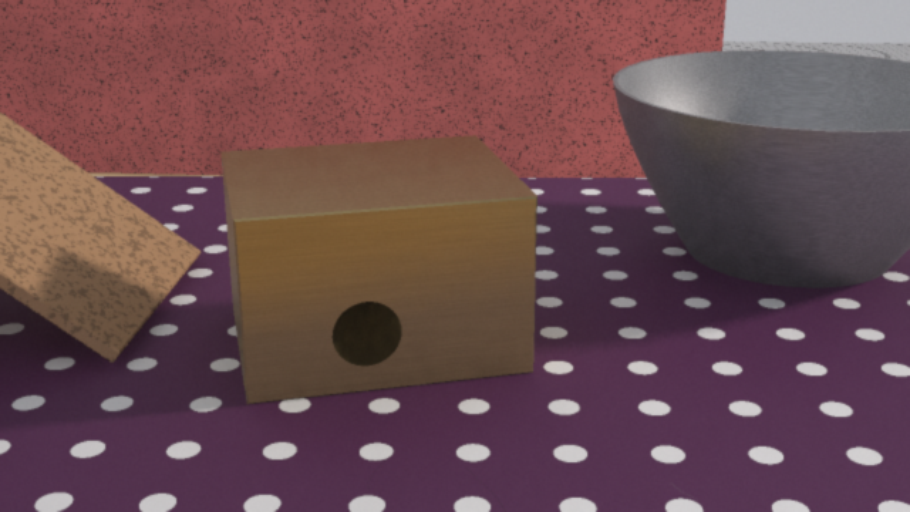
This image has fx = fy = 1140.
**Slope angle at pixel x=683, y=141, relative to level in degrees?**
~72°

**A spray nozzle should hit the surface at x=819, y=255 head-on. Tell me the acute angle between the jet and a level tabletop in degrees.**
~31°

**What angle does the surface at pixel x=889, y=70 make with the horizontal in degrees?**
~77°

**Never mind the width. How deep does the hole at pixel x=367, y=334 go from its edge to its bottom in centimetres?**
~3 centimeters

